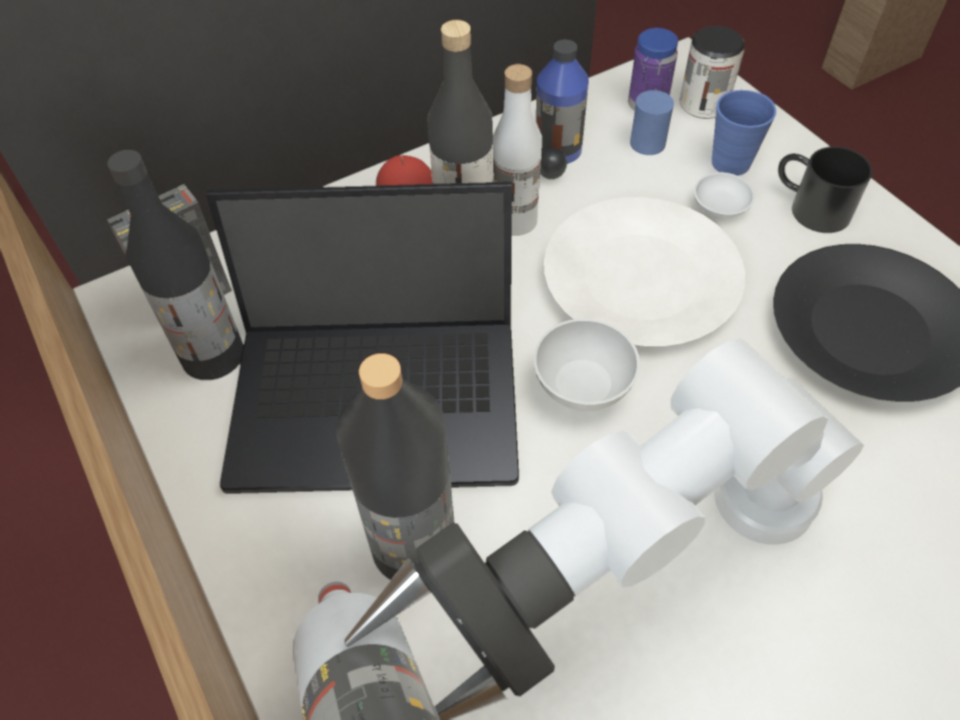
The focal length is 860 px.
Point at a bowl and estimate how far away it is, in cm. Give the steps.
Position in the image: (586, 364)
Edge pixels: (534, 365), (639, 365)
Apparent size = 639 - 534 = 105 px
Actual size ≈ 11.8 cm
Distance = focal length * actual size / apparent size = 860 * 11.8 / 105 = 96.6 cm
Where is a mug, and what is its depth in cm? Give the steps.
Position in the image: (822, 197)
Edge pixels: (821, 148), (836, 232)
Apparent size = sqrt((836 - 821)^2 + (232 - 148)^2) = 85 px
Actual size ≈ 11.1 cm
Distance = focal length * actual size / apparent size = 860 * 11.1 / 85 = 112.3 cm
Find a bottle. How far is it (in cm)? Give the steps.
Position in the image: (562, 101)
Edge pixels: (558, 148), (565, 40)
Apparent size = sqrt((565 - 558)^2 + (148 - 40)^2) = 108 px
Actual size ≈ 14.5 cm
Distance = focal length * actual size / apparent size = 860 * 14.5 / 108 = 115.5 cm
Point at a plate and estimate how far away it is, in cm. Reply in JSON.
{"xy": [872, 321], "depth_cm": 104.0}
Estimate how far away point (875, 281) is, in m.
1.074
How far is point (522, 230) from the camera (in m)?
1.133
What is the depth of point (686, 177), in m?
1.200
